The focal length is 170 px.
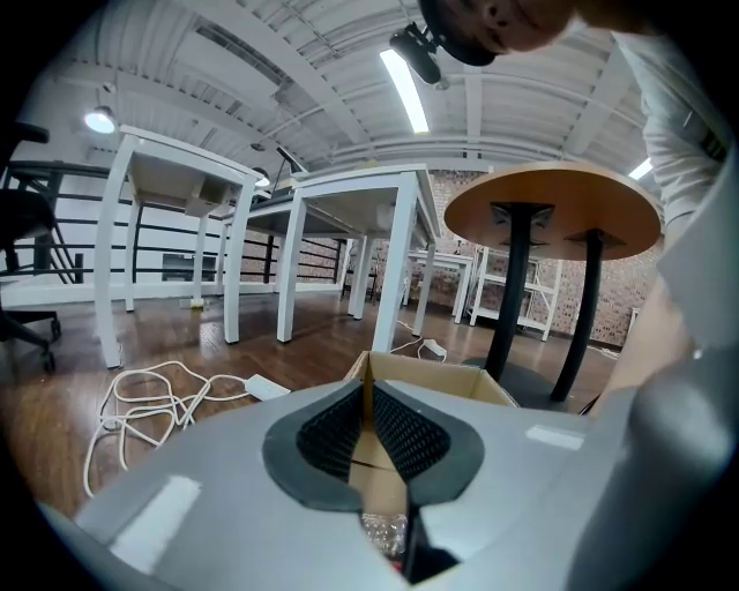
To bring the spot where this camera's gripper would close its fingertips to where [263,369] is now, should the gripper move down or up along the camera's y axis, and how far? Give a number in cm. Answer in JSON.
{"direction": "down", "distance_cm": 22.0}

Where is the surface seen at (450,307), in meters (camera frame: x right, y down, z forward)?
(1.279, 0.226, 2.568)

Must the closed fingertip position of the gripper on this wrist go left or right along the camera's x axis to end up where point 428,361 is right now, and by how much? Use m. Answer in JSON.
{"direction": "right", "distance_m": 0.129}

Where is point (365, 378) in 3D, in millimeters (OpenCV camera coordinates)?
(-9, 206, 397)

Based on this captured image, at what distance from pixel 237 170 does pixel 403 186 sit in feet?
2.083

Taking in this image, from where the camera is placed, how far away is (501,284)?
2.114m

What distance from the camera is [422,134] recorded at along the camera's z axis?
2.053 m

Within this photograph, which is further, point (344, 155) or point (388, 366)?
point (344, 155)

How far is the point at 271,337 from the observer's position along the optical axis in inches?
31.41

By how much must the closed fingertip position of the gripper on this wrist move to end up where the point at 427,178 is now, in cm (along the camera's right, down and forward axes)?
(18.2, -42.6, 37.8)

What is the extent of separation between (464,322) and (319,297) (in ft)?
6.020

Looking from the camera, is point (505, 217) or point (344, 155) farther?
point (344, 155)

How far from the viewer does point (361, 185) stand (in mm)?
545

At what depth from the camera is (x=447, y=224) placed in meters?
0.819

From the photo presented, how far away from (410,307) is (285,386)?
6.895ft

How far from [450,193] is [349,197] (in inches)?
103.62

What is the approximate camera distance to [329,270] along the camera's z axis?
3225mm

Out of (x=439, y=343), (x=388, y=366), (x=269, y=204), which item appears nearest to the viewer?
(x=388, y=366)

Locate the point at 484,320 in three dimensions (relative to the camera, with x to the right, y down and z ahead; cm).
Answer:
(165.7, 39.1, 222.2)

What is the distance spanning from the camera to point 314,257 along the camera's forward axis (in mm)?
2958

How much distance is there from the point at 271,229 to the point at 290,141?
3081mm

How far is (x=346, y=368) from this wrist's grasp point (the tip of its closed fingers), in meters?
0.617

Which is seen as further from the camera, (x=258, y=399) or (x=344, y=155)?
(x=344, y=155)

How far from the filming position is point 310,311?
1.435 metres

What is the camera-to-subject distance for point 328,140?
2.725 meters

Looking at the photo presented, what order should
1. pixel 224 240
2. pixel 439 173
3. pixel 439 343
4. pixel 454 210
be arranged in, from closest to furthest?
pixel 454 210 → pixel 439 343 → pixel 224 240 → pixel 439 173

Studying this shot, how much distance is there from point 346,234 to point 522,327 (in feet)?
8.466
